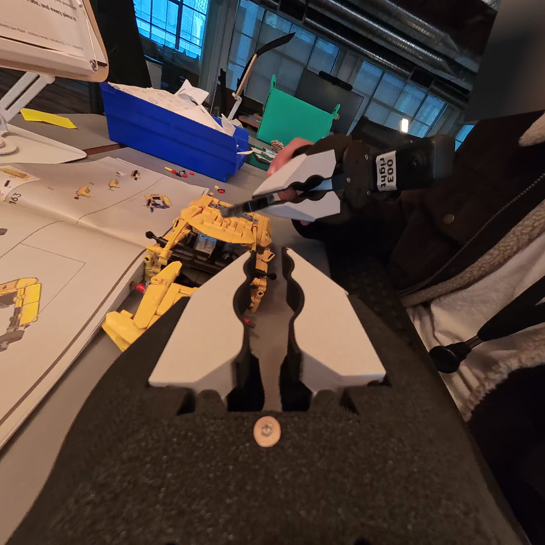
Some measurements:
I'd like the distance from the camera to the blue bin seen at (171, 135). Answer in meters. Estimated at 0.493 m.
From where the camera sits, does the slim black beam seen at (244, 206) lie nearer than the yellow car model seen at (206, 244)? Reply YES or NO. YES.
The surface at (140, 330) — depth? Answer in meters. 0.157 m.
